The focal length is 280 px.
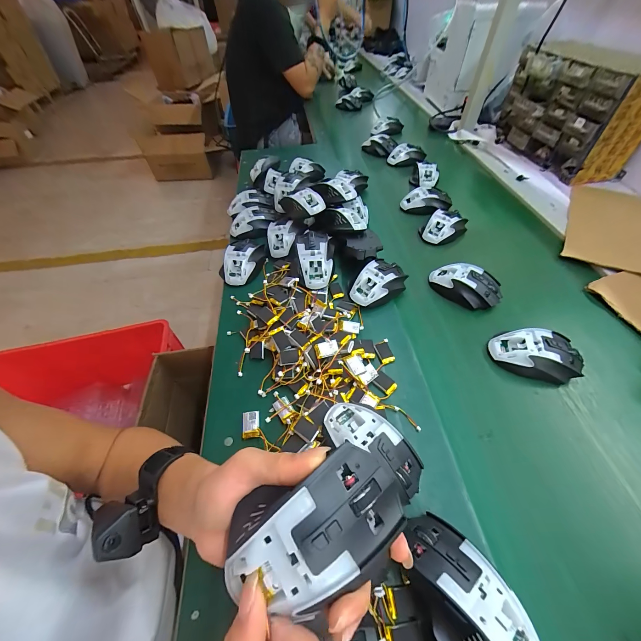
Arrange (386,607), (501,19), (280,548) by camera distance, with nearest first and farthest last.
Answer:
(280,548)
(386,607)
(501,19)

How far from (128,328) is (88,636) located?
0.945 meters

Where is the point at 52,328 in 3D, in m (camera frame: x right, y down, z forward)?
(-1.581, 0.050, 1.627)

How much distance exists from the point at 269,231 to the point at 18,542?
507 mm

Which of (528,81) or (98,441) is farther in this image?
(528,81)

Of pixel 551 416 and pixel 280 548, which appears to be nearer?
pixel 280 548

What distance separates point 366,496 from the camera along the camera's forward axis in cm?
16.0

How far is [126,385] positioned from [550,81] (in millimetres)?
1786

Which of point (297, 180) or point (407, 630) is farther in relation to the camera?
point (297, 180)

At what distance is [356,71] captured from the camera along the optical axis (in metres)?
1.480

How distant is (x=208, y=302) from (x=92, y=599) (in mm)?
1462

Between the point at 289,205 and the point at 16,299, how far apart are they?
205.8 centimetres

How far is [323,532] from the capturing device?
0.149 metres

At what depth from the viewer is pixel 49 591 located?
8.55 inches

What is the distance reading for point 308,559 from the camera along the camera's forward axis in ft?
0.485

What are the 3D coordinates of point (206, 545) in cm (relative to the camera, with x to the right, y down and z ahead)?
(-8.1, 16.0, 19.6)

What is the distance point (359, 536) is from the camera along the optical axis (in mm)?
155

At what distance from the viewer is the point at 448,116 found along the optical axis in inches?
39.42

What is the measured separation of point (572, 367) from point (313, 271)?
398mm

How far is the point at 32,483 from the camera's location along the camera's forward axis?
220 mm

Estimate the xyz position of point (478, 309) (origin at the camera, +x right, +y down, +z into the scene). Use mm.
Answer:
(268, -19, 469)

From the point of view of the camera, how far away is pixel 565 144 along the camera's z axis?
2.288 ft

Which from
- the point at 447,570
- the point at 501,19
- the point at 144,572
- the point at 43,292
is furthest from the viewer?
the point at 43,292
